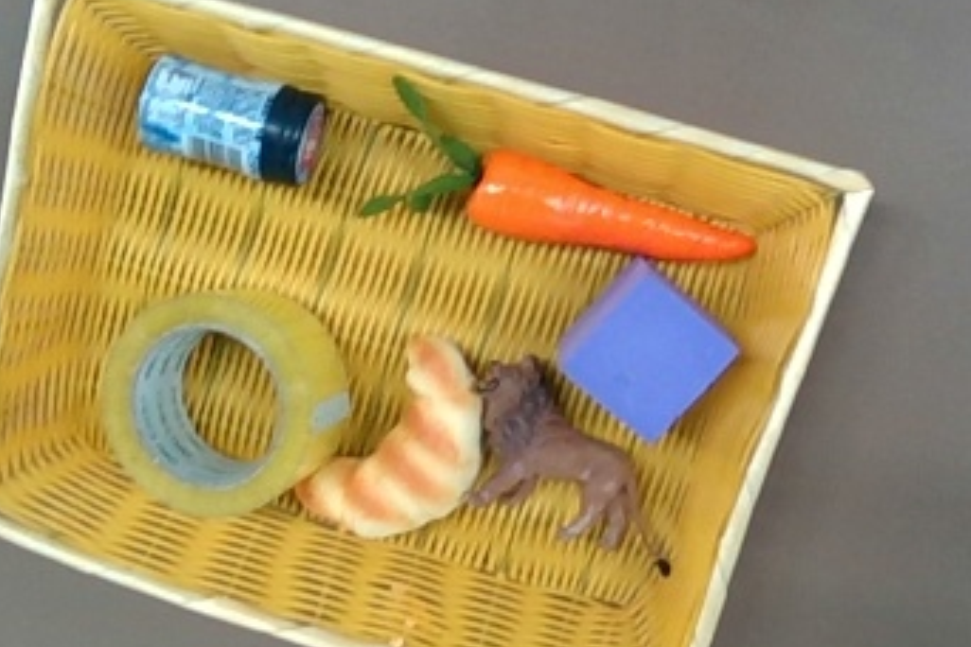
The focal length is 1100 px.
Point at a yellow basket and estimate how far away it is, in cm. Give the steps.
Pixel: (478, 603)
Opposite edges: (306, 642), (461, 66)
Size in the image = √((461 - 306)² + (642 - 66)²) = 596 px
Real size ≈ 29.0 cm
Distance = focal length · real size / size in the image = 1100 · 29.0 / 596 = 53.5 cm
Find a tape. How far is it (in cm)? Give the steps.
Pixel: (183, 469)
Opposite edges: (103, 402), (347, 402)
Size in the image = 347 - 103 = 244 px
Real size ≈ 11.9 cm
Distance = focal length · real size / size in the image = 1100 · 11.9 / 244 = 53.6 cm
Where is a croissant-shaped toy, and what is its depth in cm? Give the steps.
Pixel: (384, 495)
Opposite edges: (350, 529), (471, 375)
Size in the image = √((471 - 350)² + (529 - 375)²) = 196 px
Real size ≈ 10.1 cm
Distance = focal length · real size / size in the image = 1100 · 10.1 / 196 = 56.7 cm
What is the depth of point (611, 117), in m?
0.494
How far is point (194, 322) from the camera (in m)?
0.525
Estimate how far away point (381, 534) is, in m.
0.570
